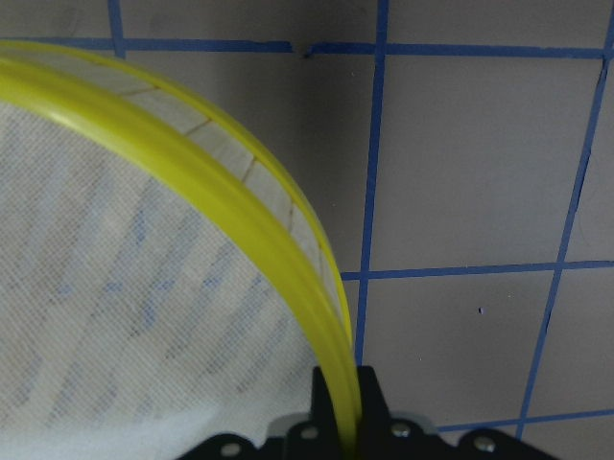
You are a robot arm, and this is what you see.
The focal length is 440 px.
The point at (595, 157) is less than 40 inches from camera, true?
Yep
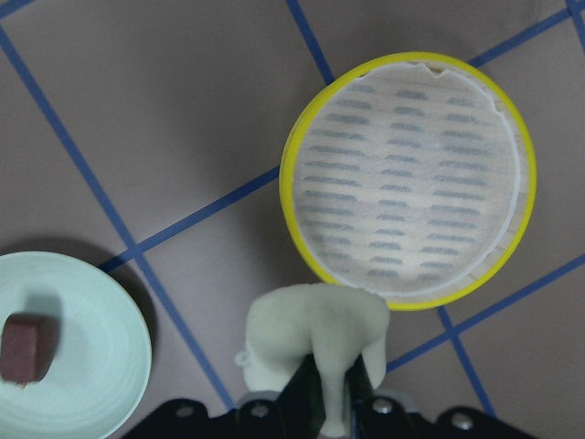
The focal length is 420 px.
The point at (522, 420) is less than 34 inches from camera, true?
Yep
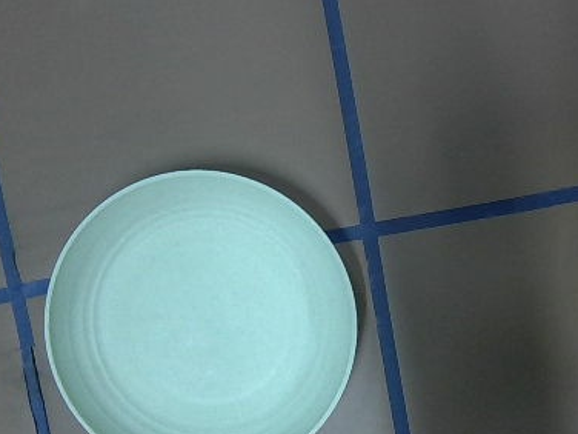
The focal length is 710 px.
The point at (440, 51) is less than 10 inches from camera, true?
Nope
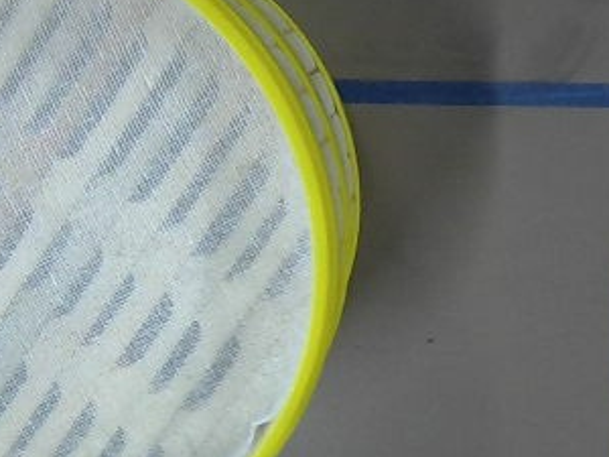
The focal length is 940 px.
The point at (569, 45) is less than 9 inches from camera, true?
Nope
